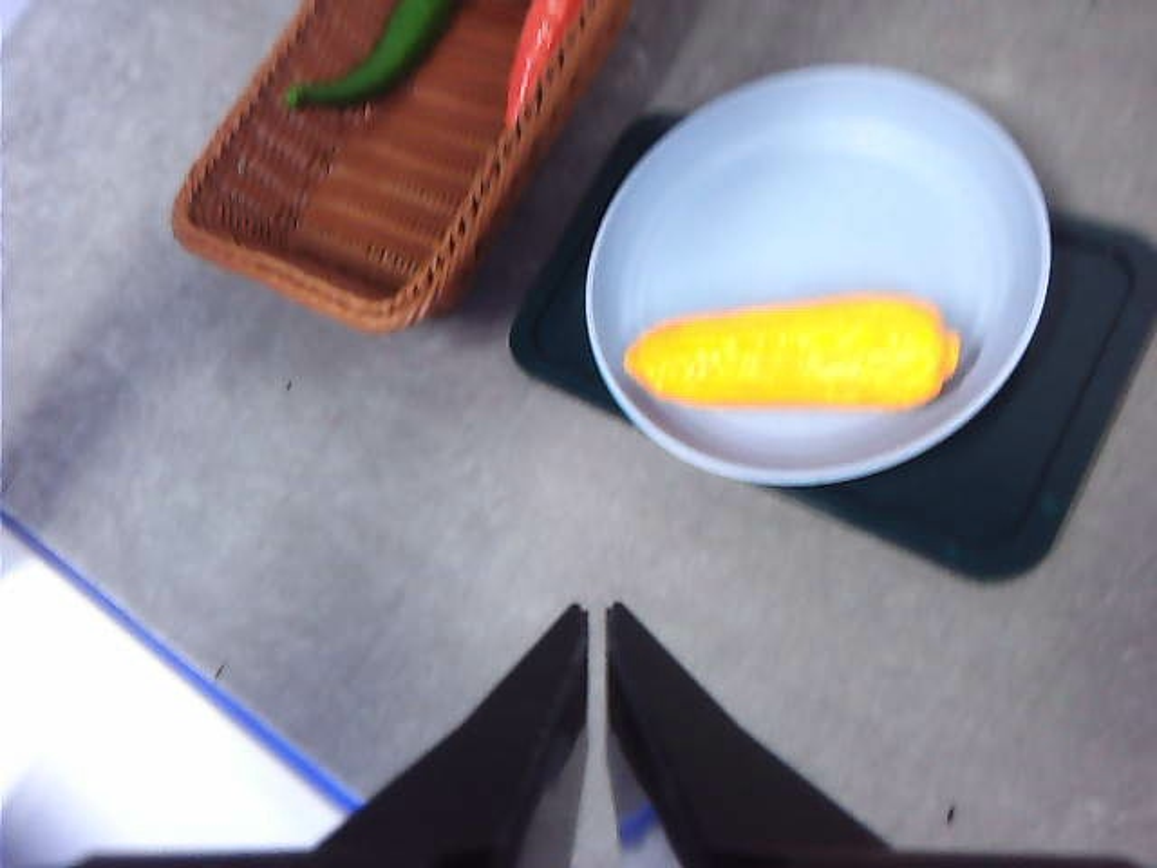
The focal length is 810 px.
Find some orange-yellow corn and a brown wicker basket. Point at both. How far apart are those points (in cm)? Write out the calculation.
Orange-yellow corn: at (796, 353), depth ≈ 33.3 cm
Brown wicker basket: at (360, 199), depth ≈ 49.0 cm
Difference in the image plane ≈ 24.7 cm
Depth difference = 49.0 - 33.3 = 15.7 cm
Straight-line distance = √(difference in the image plane² + depth difference²) = √(24.7² + 15.7²) = 29.3 cm
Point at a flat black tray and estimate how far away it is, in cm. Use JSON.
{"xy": [1067, 452], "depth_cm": 32.6}
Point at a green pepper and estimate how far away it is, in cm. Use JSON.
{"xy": [378, 56], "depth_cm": 48.6}
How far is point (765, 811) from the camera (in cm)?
6.9
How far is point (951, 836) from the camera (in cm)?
30.1
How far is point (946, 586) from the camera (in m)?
0.33
